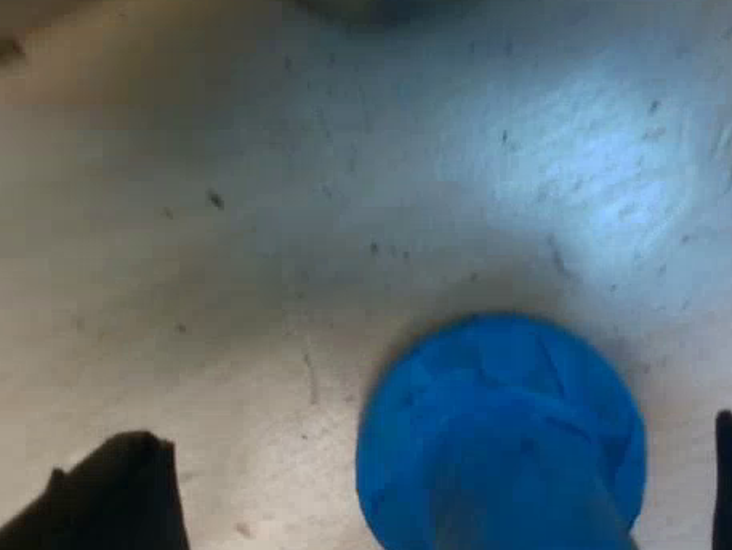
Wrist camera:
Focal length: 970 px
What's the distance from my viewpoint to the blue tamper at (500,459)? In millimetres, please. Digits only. 133
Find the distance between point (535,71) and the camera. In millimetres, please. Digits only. 162
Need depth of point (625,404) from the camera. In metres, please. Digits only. 0.161
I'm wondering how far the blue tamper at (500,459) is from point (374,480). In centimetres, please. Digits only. 3.1
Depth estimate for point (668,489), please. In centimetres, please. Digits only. 17.8
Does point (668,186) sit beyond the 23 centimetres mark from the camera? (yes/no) No
